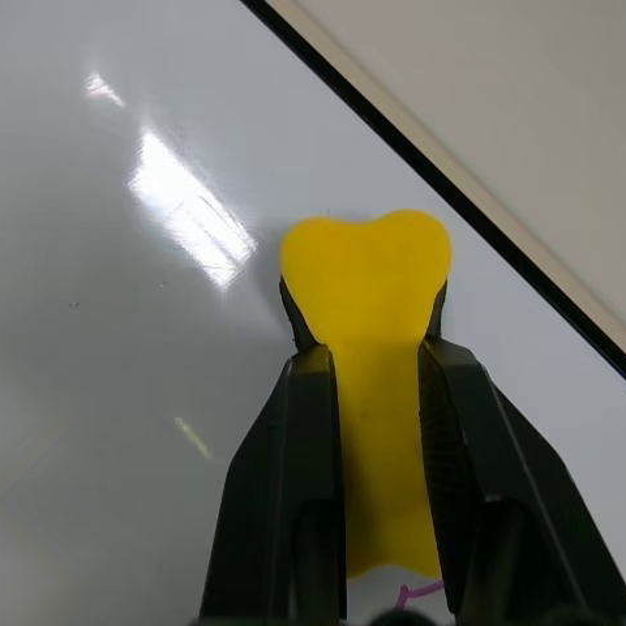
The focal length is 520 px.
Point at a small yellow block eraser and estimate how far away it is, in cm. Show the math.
Location: (363, 281)
Edge pixels: (366, 222), (366, 570)
Span in pixels = 570 - 222 = 348 px
Actual span ~ 6.4 cm
Distance from the camera = focal length * actual span / span in pixels = 520 * 6.4 / 348 = 9.6 cm
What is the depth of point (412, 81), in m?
0.12
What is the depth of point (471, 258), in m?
0.12
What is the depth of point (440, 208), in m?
0.12
